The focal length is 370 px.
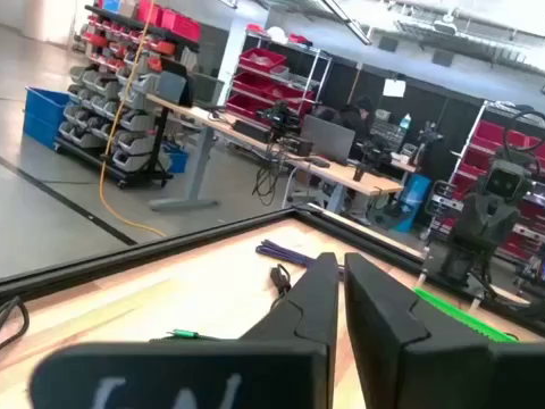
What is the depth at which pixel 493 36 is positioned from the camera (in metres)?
4.268

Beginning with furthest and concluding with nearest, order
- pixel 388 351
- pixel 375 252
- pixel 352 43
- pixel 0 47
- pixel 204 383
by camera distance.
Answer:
pixel 0 47 → pixel 352 43 → pixel 375 252 → pixel 388 351 → pixel 204 383

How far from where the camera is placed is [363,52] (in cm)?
492.8

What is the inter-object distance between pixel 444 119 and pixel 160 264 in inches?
183.34

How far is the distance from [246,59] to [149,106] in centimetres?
253.8

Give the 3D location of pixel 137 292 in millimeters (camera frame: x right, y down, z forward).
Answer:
(-147, 97, 421)

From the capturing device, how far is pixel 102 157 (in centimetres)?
315.2

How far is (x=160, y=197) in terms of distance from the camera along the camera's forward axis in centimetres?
312.9

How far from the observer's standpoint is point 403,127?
14.662ft

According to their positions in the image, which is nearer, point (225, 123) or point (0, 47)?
point (225, 123)

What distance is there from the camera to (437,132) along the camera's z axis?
440.2 cm

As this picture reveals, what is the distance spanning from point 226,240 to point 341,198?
64.44 inches

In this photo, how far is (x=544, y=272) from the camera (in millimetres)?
3520

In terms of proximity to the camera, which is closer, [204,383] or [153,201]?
[204,383]

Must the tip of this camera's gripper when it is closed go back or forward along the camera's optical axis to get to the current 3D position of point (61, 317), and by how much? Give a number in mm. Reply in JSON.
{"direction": "forward", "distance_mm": 247}

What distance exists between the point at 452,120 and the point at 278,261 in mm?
4501

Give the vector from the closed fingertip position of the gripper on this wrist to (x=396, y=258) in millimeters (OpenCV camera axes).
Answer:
(237, 92, 632)

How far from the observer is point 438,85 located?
453.4 centimetres

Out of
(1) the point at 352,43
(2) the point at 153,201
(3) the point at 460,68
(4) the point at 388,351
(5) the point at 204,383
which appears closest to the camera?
(5) the point at 204,383

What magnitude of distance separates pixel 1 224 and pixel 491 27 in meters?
5.199

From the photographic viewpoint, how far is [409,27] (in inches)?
184.09

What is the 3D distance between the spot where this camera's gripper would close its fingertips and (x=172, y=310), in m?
0.338

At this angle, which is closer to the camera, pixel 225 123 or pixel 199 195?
pixel 225 123

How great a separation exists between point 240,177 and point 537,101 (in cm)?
378.5

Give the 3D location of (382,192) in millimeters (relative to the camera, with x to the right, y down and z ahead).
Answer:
(606, -66, 1980)

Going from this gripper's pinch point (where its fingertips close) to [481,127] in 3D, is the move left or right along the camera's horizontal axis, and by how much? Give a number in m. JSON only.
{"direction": "right", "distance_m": 2.442}

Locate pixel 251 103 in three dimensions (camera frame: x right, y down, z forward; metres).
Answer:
(-0.279, -1.395, 5.174)
